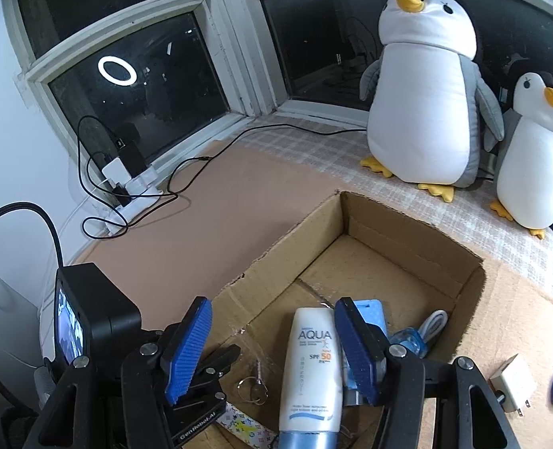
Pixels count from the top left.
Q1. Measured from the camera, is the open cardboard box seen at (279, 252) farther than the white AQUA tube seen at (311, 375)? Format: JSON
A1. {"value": true}

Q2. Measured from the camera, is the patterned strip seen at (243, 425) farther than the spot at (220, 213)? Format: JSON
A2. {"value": false}

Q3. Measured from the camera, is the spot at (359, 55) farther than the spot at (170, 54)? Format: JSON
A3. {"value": true}

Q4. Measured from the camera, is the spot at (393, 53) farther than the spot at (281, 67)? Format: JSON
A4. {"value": false}

